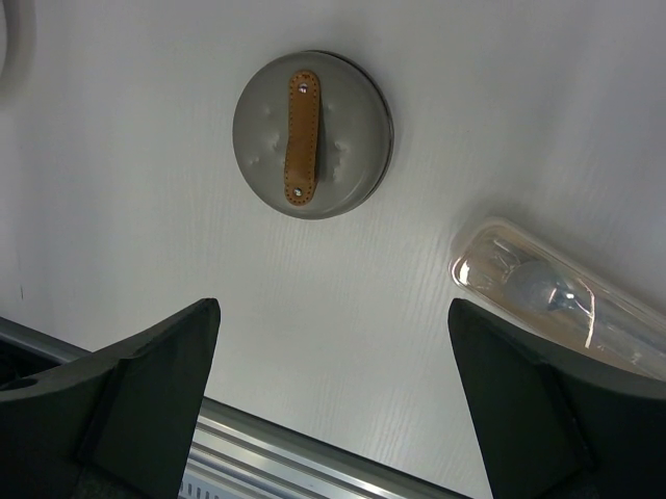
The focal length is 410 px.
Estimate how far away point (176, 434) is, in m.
0.110
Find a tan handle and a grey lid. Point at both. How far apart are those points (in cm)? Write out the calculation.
Tan handle: pixel (304, 83), depth ≈ 24.5 cm
Grey lid: pixel (355, 146), depth ≈ 25.1 cm
Offset across the image ≈ 4.8 cm
Depth offset = 25.1 − 24.5 = 0.6 cm
Total distance = √(offset across the image² + depth offset²) = √(4.8² + 0.6²) = 4.8 cm
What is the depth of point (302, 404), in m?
0.362
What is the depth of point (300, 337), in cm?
33.9
